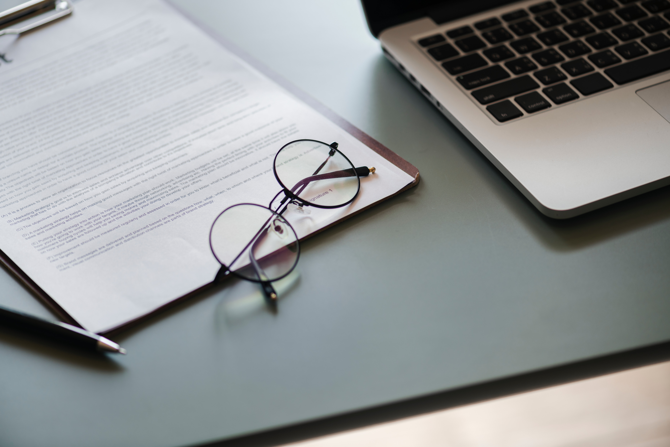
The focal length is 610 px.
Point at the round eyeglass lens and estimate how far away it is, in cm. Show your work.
Position in the image: (254, 242)
Edges: (212, 224), (297, 262)
Span in the image = sqrt((297 - 212)**2 + (262 - 224)**2) = 93 px
True span ~ 5.1 cm
Distance from the camera = focal length * true span / span in the image = 610 * 5.1 / 93 = 33.5 cm
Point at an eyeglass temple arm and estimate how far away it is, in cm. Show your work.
Position in the image: (324, 177)
Edges: (277, 207), (373, 167)
Span in the image = sqrt((373 - 277)**2 + (207 - 167)**2) = 104 px
True span ~ 6.3 cm
Distance from the camera = focal length * true span / span in the image = 610 * 6.3 / 104 = 37.0 cm
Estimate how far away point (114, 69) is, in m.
0.454
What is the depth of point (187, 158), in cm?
38.8
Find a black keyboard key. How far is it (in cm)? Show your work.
Position in the image: (505, 89)
Edges: (474, 97), (537, 82)
Span in the image = sqrt((537 - 474)**2 + (97 - 82)**2) = 65 px
True span ~ 4.1 cm
Distance from the camera = focal length * true span / span in the image = 610 * 4.1 / 65 = 38.5 cm
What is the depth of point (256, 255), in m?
0.337
